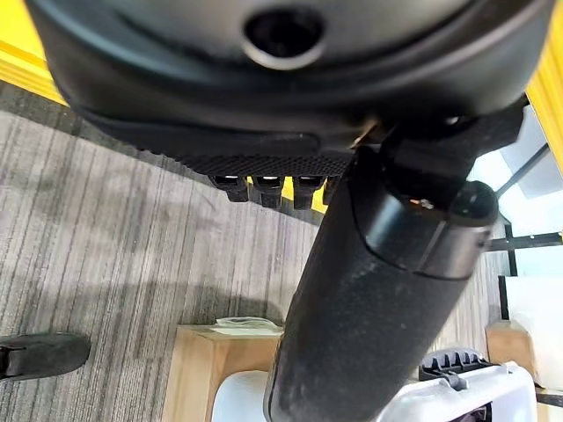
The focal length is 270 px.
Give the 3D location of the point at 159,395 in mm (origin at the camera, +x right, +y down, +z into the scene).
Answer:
(-268, 345, 531)

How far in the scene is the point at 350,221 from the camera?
70 millimetres

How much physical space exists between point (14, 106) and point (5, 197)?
0.537 ft

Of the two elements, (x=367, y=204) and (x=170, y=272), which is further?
(x=170, y=272)

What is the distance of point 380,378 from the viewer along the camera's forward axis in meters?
0.082

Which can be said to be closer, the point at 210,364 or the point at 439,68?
the point at 439,68

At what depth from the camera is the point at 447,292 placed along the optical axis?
68mm

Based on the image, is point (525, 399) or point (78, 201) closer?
point (525, 399)

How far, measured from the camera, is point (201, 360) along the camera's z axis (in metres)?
0.484

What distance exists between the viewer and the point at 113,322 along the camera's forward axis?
51.1 centimetres

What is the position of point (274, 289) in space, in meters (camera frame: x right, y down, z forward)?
(-0.052, 0.184, 0.721)

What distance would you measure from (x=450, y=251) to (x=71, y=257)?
0.622 meters

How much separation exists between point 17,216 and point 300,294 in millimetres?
605

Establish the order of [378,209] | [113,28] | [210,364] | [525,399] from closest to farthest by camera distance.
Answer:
[113,28] < [378,209] < [525,399] < [210,364]

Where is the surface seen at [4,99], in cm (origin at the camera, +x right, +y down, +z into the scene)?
(-50.9, -21.6, 45.5)

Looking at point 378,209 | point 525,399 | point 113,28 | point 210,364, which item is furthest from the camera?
point 210,364

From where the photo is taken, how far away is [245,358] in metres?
0.449

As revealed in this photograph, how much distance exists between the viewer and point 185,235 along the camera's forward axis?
60.1cm

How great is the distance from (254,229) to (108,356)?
0.395 metres

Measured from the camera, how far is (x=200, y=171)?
89 millimetres

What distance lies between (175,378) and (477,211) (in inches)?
24.97

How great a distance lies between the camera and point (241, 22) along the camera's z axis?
4.2 cm

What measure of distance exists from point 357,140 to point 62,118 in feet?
2.171
